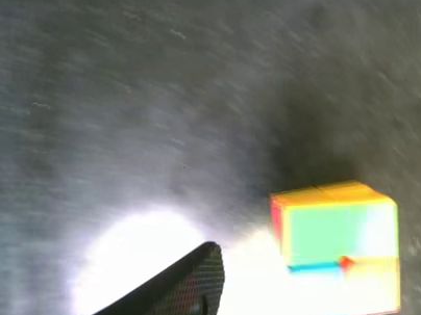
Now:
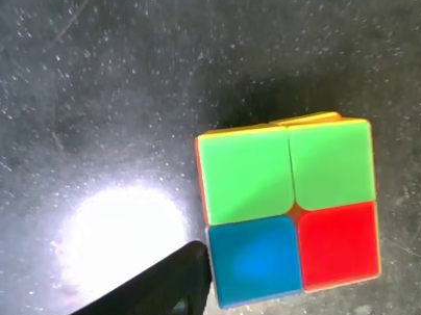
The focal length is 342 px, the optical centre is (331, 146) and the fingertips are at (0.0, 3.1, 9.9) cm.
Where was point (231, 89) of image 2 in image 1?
[291, 164]
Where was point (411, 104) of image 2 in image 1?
out of view
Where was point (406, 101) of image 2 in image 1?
[419, 173]
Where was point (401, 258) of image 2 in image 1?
[413, 295]
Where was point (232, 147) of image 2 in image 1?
[307, 213]
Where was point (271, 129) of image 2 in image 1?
[332, 203]
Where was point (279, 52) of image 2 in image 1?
[328, 137]
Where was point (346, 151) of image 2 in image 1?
[377, 218]
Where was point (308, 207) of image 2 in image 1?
[351, 255]
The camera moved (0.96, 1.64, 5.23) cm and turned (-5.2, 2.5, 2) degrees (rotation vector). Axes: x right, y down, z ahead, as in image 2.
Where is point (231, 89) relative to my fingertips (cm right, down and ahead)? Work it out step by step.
In image 1: (291, 164)
Lens distortion: small
With the camera's turn undone = (291, 164) rotated by (5.2, -2.5, -2) degrees = (276, 135)
Shift in y = 135 − 89 = 46 px
Pixels from centre = 135 − 146 = -11 px
Depth = (focal length × move down − pixels from centre × move ahead) ÷ shift = (342 × 1.64 − (-11) × 5.23) ÷ 46 = (560.88 − (-57.53)) ÷ 46 = 618.41 ÷ 46 = 13.4 cm
Right of the camera = (x − centre x) × depth ÷ focal length = (231 − 331) × 13.4 ÷ 342 = -3.9 cm
Down from the camera = (y − centre y) × depth ÷ focal length = (89 − 146) × 13.4 ÷ 342 = -2.2 cm
Offset = (right, down, depth) − fingertips = (-3.9, -2.2, 13.4) − (0.0, 3.1, 9.9) = (-3.9, -5.3, 3.5) cm
Is that point where the fingertips would close? no
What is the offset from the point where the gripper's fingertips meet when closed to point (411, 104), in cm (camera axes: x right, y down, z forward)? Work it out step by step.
In image 1: out of view, so can't triangulate
Depth by eye ≈ 15.6 cm
Right of the camera = (x − centre x) × depth ÷ focal length = (411 − 331) × 15.6 ÷ 342 = 3.6 cm
Down from the camera = (y − centre y) × depth ÷ focal length = (104 − 146) × 15.6 ÷ 342 = -1.9 cm
Offset = (right, down, depth) − fingertips = (3.6, -1.9, 15.6) − (0.0, 3.1, 9.9) = (3.6, -5.0, 5.7) cm
Is that point where the fingertips would close? no
